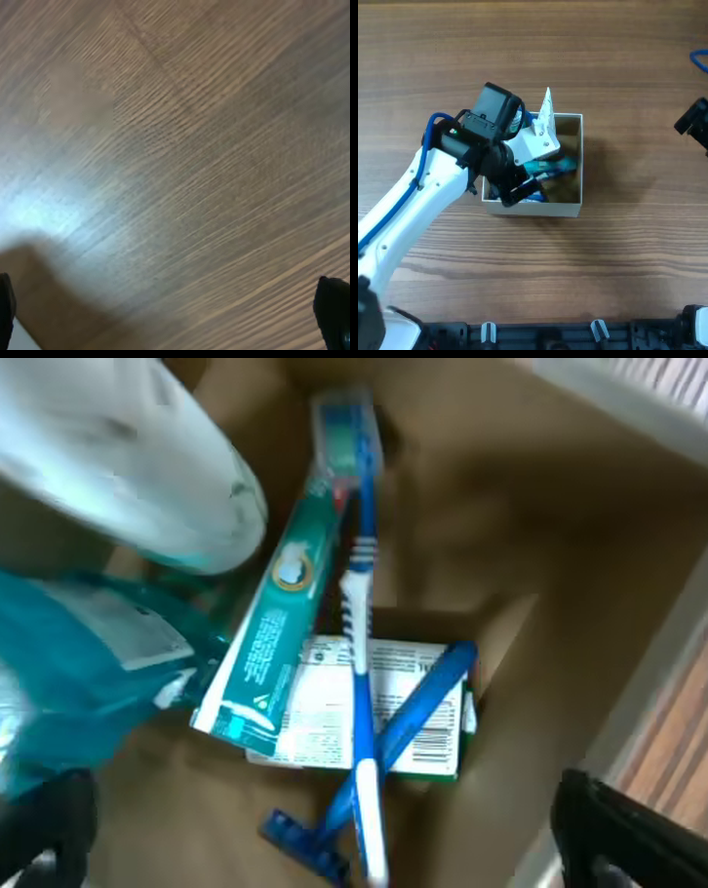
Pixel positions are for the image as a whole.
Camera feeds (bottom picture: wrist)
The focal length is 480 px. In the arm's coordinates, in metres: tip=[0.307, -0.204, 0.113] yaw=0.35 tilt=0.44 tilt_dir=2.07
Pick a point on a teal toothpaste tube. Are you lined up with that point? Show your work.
Teal toothpaste tube: at (282, 616)
Going straight down, the gripper lands at: (340, 704)
Error right in the picture ≈ -0.021 m
Error up in the picture ≈ 0.034 m
Picture right, in the arm's axes = (cos(yaw), sin(yaw)) = (cos(0.35), sin(0.35)) = (0.939, 0.343)
Picture up, in the arm's axes = (-sin(yaw), cos(yaw)) = (-0.343, 0.939)
Move = error right × picture right + error up × picture up = -0.021 × (0.939, 0.343) + 0.034 × (-0.343, 0.939) = (-0.031, 0.025) m
New position = tip + move = (0.307, -0.204) + (-0.031, 0.025) = (0.276, -0.179) m
Distance to move = √((-0.031)² + 0.025²) = 0.040 m
Lined up (within 0.02 m)? 0.040 ≥ 0.02, so no
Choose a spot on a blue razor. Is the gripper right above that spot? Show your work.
Blue razor: at (422, 719)
Going straight down, the gripper lands at: (340, 704)
Error right in the picture ≈ 0.031 m
Error up in the picture ≈ -0.005 m
Picture right, in the arm's axes = (cos(yaw), sin(yaw)) = (cos(0.35), sin(0.35)) = (0.939, 0.343)
Picture up, in the arm's axes = (-sin(yaw), cos(yaw)) = (-0.343, 0.939)
Move = error right × picture right + error up × picture up = 0.031 × (0.939, 0.343) + (-0.005) × (-0.343, 0.939) = (0.031, 0.006) m
New position = tip + move = (0.307, -0.204) + (0.031, 0.006) = (0.338, -0.198) m
Distance to move = √(0.031² + 0.006²) = 0.032 m
Lined up (within 0.02 m)? 0.032 ≥ 0.02, so no
